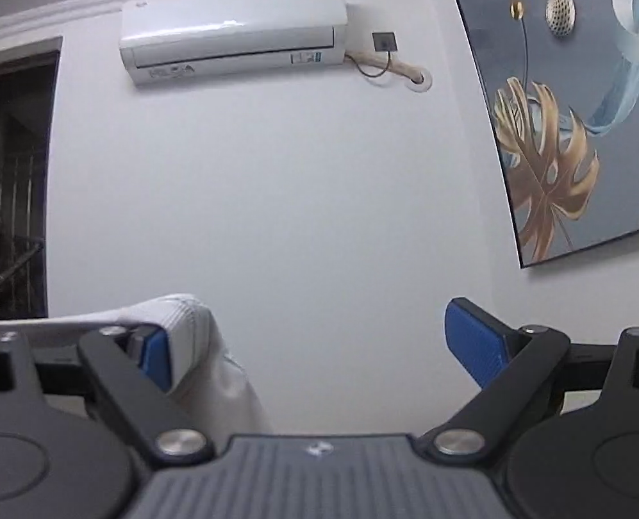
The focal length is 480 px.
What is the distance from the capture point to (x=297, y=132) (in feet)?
5.289

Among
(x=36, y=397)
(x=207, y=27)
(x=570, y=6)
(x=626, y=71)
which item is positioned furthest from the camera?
(x=207, y=27)

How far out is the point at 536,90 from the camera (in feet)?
3.435

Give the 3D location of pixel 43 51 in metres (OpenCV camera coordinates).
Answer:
(-1.217, -0.862, 1.677)

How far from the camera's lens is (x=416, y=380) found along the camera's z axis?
1.525 metres

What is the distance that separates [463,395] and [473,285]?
379mm

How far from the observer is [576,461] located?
52 mm

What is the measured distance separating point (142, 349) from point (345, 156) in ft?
5.128

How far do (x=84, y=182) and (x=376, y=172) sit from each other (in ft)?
3.467

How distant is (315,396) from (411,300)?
0.442m

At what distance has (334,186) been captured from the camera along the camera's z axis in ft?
5.224

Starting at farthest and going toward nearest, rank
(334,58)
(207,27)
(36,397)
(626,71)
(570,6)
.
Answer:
(334,58) → (207,27) → (570,6) → (626,71) → (36,397)

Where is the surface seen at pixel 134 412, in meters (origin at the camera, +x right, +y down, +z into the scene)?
(-0.028, 0.024, 0.066)

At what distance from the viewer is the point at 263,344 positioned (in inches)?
60.17

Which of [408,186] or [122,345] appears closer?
[122,345]

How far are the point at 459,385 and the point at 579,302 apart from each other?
0.586m

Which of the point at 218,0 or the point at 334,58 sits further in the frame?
the point at 334,58

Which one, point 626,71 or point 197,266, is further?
point 197,266

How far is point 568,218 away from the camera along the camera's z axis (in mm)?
1009

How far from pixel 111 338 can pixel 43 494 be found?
4.8 centimetres

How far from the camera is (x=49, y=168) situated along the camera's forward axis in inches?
62.34

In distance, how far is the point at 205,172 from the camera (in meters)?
1.588

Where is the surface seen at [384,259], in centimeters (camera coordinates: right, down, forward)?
(21.5, 0.0, 156.8)
